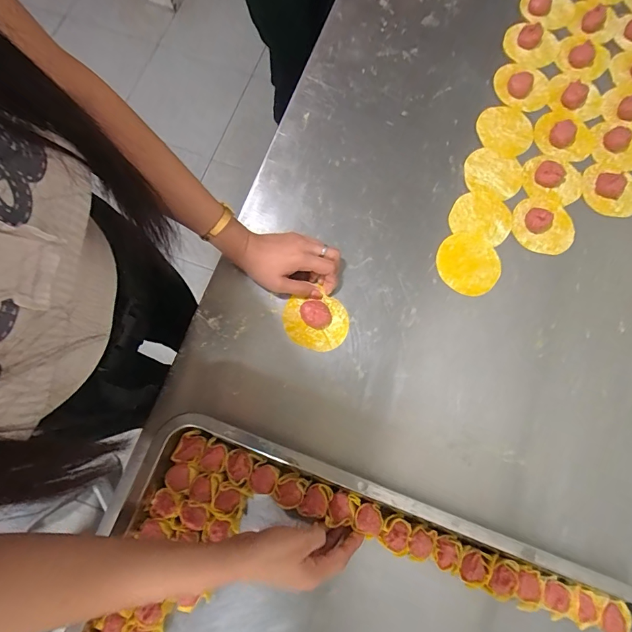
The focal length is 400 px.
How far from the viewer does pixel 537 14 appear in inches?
24.58

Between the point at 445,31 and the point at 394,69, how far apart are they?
117mm

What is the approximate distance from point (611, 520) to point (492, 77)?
0.616m

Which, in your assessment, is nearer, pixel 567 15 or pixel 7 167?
pixel 7 167

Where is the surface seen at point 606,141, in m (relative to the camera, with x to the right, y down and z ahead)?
(0.411, -0.248, 0.569)

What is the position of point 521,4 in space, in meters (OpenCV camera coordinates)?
(0.320, -0.485, 0.625)

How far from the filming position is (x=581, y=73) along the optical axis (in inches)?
23.76

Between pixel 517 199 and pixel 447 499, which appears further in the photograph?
pixel 517 199

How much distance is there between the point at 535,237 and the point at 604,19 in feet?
1.258

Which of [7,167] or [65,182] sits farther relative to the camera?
[65,182]

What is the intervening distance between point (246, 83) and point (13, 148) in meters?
1.653

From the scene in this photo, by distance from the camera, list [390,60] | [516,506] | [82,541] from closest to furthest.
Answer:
[82,541]
[516,506]
[390,60]

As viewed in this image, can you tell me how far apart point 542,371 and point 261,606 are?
41.9cm

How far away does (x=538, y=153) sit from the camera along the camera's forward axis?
0.574 meters

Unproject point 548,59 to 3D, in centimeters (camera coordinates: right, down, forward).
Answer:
(35.6, -39.2, 61.3)

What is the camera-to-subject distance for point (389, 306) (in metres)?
0.515

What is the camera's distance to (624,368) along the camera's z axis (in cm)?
49.9

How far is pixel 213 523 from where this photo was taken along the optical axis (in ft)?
1.375

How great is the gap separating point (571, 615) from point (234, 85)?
185.8 centimetres

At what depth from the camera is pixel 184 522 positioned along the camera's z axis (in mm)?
417

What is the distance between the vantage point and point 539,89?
595 mm

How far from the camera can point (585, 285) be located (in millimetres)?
527

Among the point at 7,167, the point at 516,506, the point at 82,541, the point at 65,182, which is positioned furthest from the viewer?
the point at 516,506
